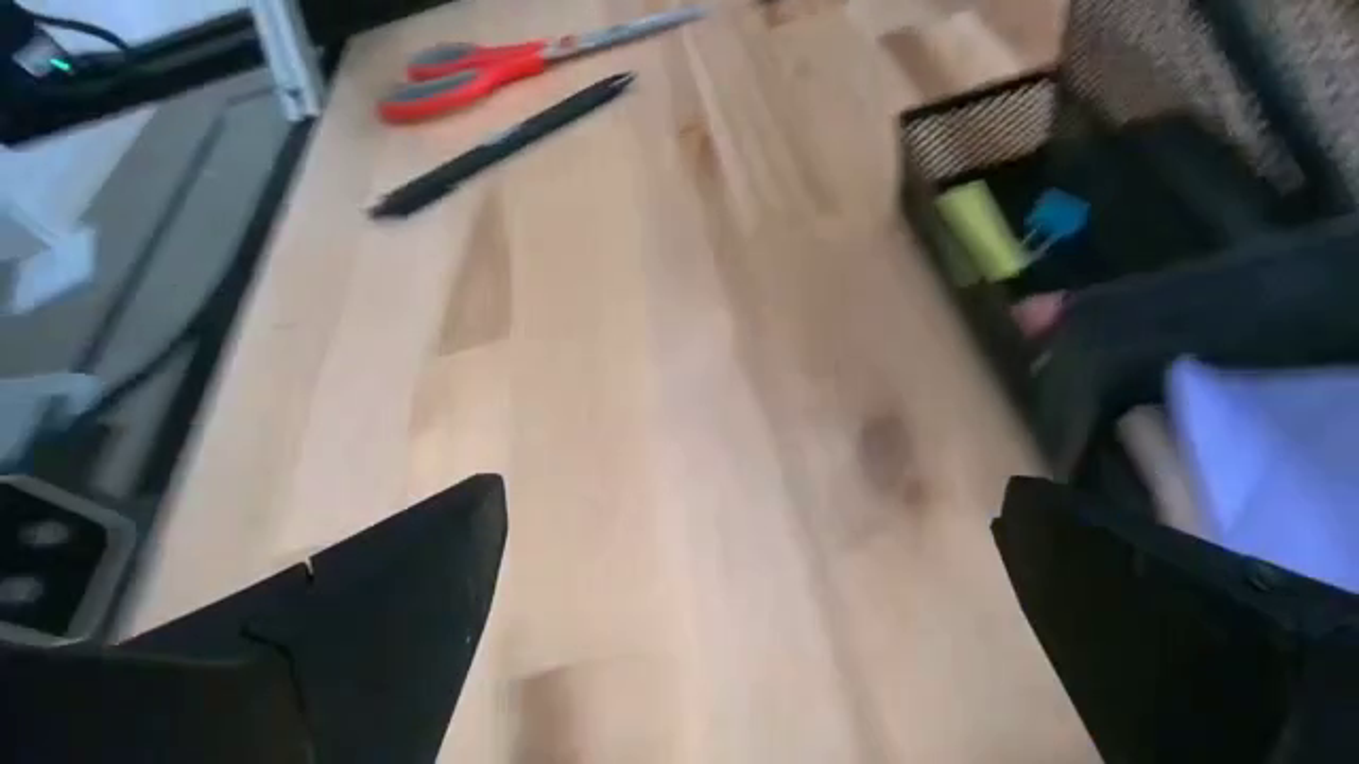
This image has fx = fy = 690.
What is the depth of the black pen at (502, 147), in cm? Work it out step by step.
Real size ~ 14.8 cm
Opposite edges: (374, 217), (633, 76)
Apparent size = sqrt((633 - 374)**2 + (217 - 76)**2) = 295 px
Distance = focal length * real size / apparent size = 690 * 14.8 / 295 = 34.6 cm
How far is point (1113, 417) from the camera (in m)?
0.176
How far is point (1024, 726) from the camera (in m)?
0.148
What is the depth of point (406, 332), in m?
0.277
